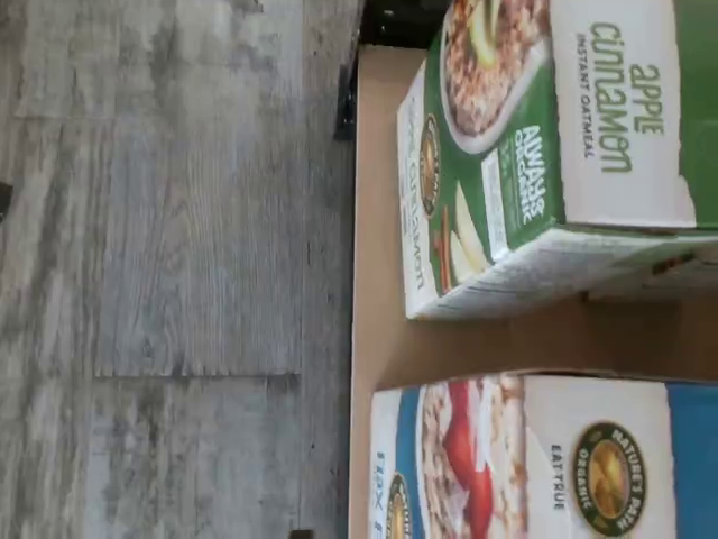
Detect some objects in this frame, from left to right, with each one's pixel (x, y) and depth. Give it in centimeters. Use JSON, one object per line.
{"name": "blue oatmeal box", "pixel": [504, 455], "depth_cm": 18.6}
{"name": "green oatmeal box", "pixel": [548, 149], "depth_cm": 20.0}
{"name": "brown cardboard tray", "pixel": [669, 340], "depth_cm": 40.9}

